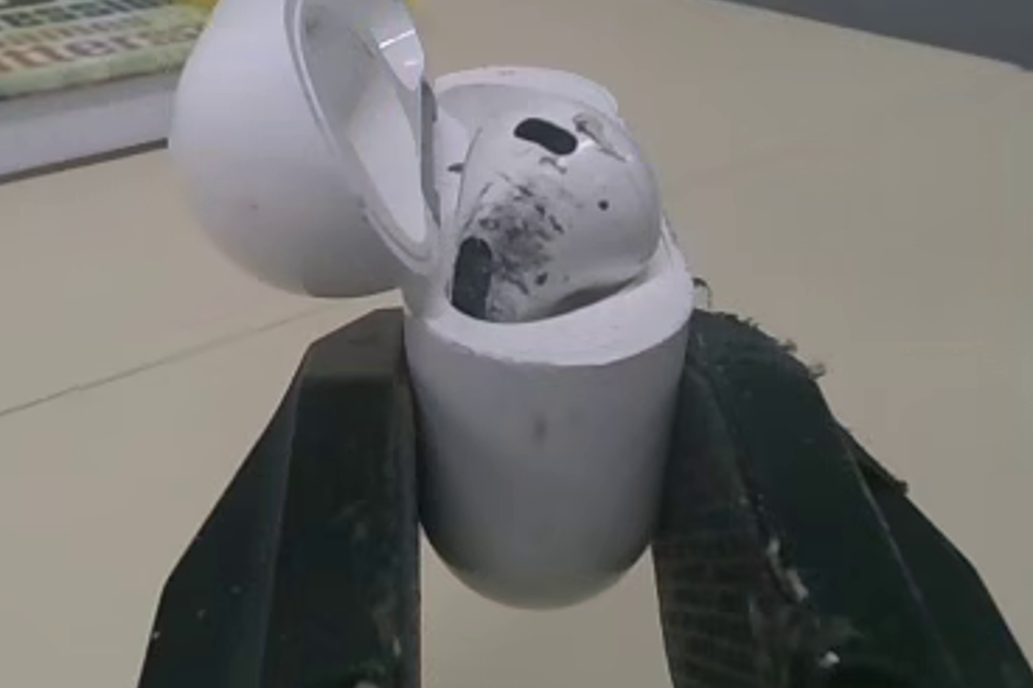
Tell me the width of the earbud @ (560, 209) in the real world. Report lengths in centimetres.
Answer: approx. 1.4cm
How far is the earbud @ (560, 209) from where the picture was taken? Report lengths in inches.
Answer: approx. 2.9in
